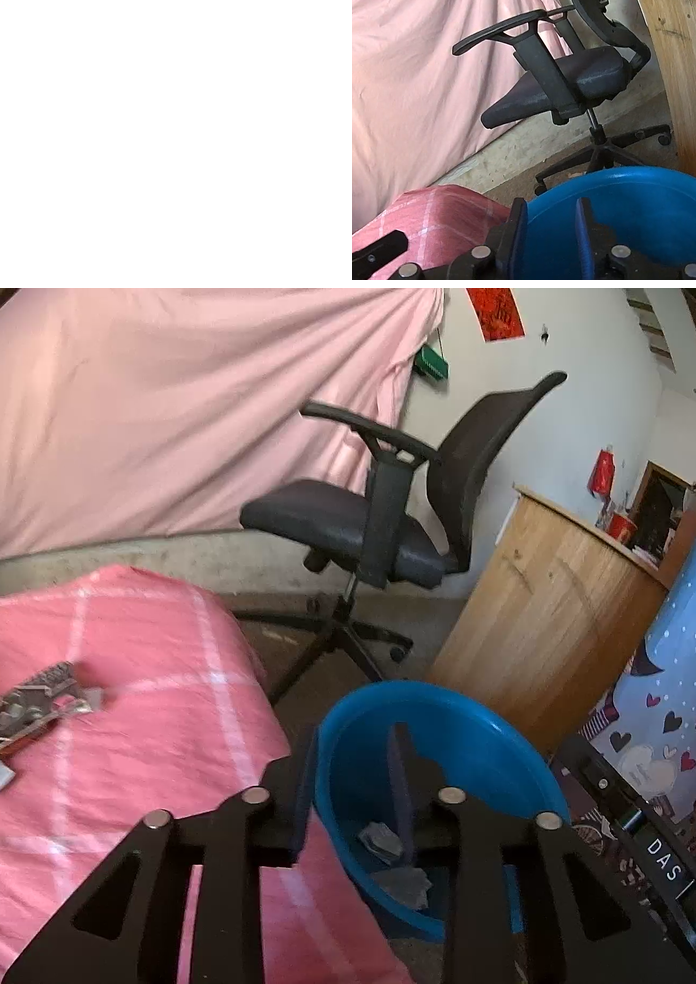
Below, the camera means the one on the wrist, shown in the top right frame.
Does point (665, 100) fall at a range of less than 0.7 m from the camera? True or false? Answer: False.
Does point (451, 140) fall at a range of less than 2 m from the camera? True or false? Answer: True.
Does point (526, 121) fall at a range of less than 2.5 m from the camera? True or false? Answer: True.
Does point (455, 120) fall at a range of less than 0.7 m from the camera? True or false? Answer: False.
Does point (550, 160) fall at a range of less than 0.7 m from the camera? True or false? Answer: False.
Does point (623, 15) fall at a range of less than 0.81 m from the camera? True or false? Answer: False.
